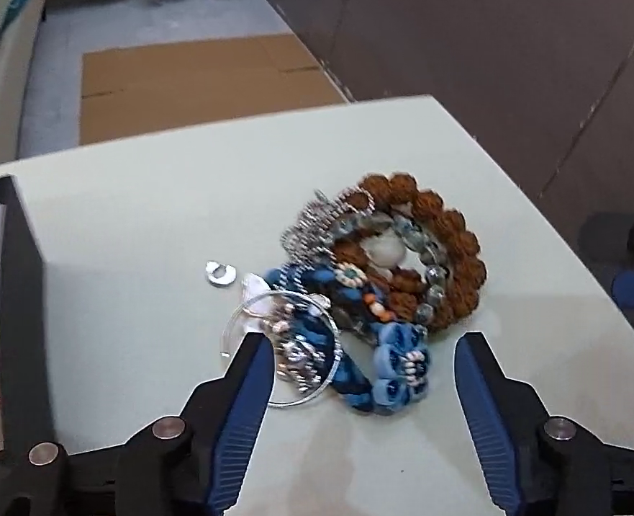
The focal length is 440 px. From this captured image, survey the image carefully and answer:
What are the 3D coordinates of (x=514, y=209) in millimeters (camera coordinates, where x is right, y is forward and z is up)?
(130, 271, 31)

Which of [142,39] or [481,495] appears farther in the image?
[142,39]

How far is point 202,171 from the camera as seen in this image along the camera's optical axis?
246 mm

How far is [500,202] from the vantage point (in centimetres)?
27.3

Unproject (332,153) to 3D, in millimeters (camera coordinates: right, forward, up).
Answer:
(10, 275, 65)

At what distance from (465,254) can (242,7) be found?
4.818 feet

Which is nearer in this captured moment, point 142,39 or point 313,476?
point 313,476

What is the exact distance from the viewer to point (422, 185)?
0.270 metres

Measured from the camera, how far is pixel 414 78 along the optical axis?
0.846m

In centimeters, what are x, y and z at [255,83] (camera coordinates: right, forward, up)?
(-16.4, 106.9, 44.3)

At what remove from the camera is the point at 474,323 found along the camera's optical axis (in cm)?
21.5

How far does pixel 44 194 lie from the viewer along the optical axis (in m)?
0.214

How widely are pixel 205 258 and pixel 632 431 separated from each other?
9.60 inches

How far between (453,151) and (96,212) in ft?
0.772

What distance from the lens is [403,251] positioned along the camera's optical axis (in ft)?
0.663

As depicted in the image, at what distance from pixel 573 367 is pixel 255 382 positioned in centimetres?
18.5

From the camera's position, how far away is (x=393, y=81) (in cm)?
91.0

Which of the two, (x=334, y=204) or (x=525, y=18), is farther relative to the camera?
(x=525, y=18)

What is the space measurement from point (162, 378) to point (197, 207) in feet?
0.316

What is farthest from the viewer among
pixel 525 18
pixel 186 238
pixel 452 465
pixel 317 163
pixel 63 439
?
pixel 525 18

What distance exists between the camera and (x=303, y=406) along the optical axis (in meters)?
0.177

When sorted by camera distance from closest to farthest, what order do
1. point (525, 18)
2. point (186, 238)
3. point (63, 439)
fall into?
point (63, 439), point (186, 238), point (525, 18)

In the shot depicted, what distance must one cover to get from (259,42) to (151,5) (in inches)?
18.68
